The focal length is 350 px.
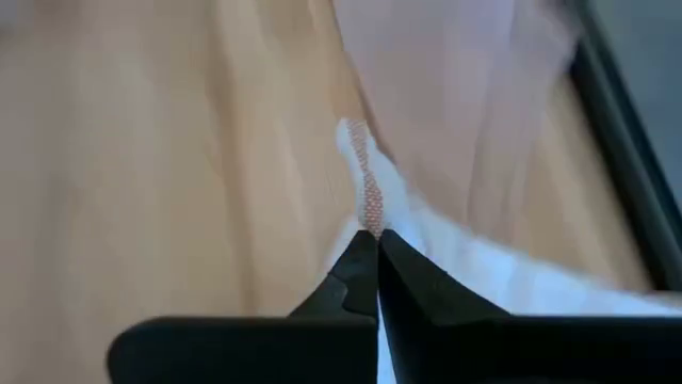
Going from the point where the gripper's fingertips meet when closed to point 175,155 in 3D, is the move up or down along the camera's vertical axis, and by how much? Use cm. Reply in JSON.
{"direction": "up", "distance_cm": 4.6}

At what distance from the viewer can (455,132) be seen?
299 millimetres

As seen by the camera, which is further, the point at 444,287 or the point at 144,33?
the point at 144,33

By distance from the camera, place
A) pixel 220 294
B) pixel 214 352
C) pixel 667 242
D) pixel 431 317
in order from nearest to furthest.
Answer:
pixel 214 352, pixel 431 317, pixel 220 294, pixel 667 242

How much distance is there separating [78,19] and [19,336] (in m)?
0.23

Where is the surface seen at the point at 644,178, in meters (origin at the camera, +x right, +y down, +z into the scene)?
(0.277, -0.013, 0.312)

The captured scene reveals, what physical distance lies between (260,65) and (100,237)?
0.17 meters

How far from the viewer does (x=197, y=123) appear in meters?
0.26

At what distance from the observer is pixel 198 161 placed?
0.25 m

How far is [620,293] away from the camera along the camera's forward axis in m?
0.29

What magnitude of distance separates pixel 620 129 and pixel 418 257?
1.156 ft

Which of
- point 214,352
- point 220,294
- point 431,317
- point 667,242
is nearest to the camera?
point 214,352

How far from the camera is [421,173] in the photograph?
0.28 meters

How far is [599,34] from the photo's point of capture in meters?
0.36

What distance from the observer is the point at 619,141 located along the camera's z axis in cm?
31.9

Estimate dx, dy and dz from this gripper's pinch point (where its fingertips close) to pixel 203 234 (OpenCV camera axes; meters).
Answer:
(-0.105, 0.009, 0.126)

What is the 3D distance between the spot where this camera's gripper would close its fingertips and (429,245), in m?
0.17

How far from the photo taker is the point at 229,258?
0.770 feet

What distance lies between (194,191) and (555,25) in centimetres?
39.0

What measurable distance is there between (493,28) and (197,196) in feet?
1.04

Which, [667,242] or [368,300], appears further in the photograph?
[667,242]

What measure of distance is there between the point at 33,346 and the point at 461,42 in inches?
15.61

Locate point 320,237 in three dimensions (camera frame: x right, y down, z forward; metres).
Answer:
(-0.015, 0.032, 0.251)

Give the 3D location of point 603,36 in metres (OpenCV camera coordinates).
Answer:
(0.281, -0.167, 0.366)

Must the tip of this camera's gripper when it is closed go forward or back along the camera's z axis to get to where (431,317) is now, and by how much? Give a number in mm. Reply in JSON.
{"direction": "back", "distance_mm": 51}

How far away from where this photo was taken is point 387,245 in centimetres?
9.1

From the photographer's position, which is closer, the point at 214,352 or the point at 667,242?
the point at 214,352
